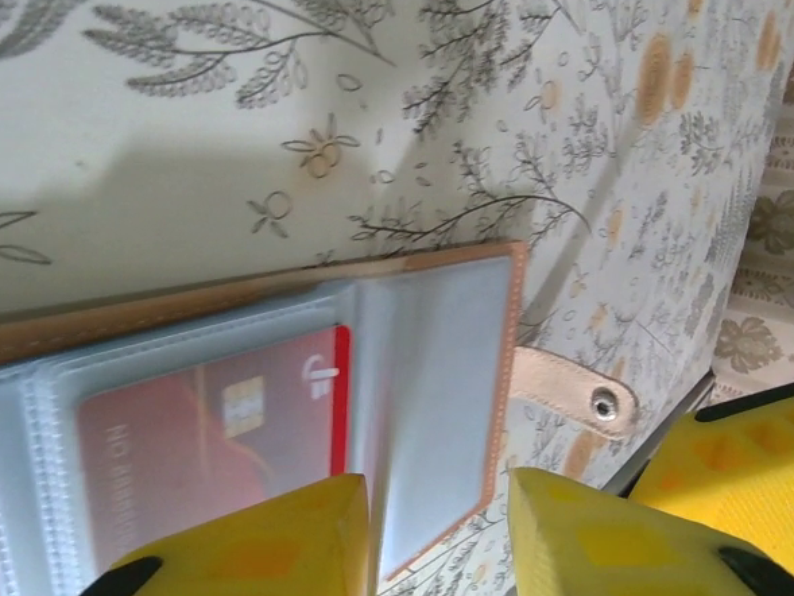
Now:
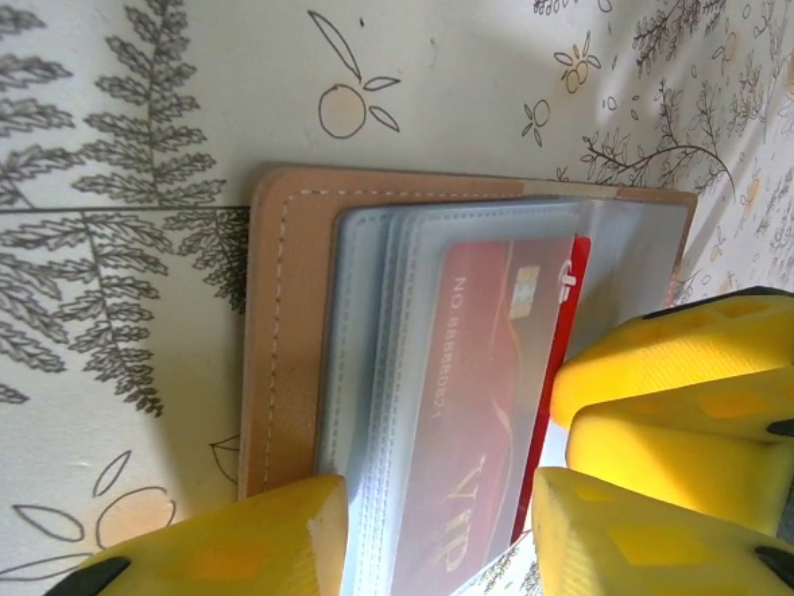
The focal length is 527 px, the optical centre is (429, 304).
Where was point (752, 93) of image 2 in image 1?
[592, 133]
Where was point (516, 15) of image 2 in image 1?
[211, 115]
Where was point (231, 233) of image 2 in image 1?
out of view
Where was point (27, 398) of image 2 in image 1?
out of view
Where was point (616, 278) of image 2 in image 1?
[418, 350]
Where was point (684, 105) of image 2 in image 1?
[495, 160]
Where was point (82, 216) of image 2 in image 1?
out of view
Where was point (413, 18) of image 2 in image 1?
[39, 145]
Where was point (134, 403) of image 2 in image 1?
out of view
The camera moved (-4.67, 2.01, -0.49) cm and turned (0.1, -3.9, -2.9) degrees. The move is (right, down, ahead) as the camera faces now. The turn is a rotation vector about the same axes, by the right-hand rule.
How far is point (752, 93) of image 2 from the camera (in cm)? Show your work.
Match in image 1: (592, 133)
Lens distortion: small
With the camera's turn undone = (592, 133) rotated by (-0.1, 3.9, 2.9) degrees = (641, 139)
Disparity in x = 641 − 752 = -111 px
Pixels from centre = 641 − 429 = 212 px
Depth = (focal length × move right − pixels from centre × move ahead) / disparity = (527 × (-4.67) − 212 × (-0.49)) / (-111) = (-2461.09 − (-103.88)) / (-111) = -2357.21 / (-111) = 21.2 cm
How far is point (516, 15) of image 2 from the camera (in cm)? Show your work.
Match in image 1: (211, 115)
Lens distortion: small
With the camera's turn undone = (211, 115) rotated by (-0.1, 3.9, 2.9) degrees = (261, 111)
Disparity in x = 261 − 516 = -255 px
Pixels from centre = 261 − 429 = -168 px
Depth = (focal length × move right − pixels from centre × move ahead) / disparity = (527 × (-4.67) − (-168) × (-0.49)) / (-255) = (-2461.09 − 82.32) / (-255) = -2543.41 / (-255) = 10.0 cm
